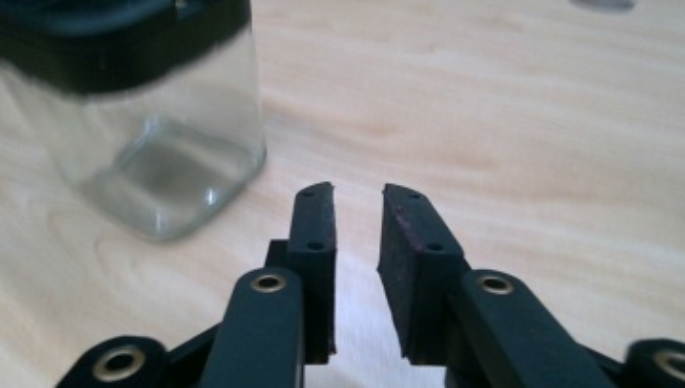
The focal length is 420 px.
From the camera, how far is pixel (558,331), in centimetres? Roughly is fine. Roughly 6cm.
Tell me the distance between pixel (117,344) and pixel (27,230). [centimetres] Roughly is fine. Roughly 14cm in a straight line.
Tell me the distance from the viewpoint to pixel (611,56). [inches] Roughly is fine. About 11in.
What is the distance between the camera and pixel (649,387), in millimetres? Roughly 56mm from the viewpoint.
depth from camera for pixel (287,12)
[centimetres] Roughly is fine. Depth: 32cm.
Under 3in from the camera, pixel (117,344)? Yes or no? Yes
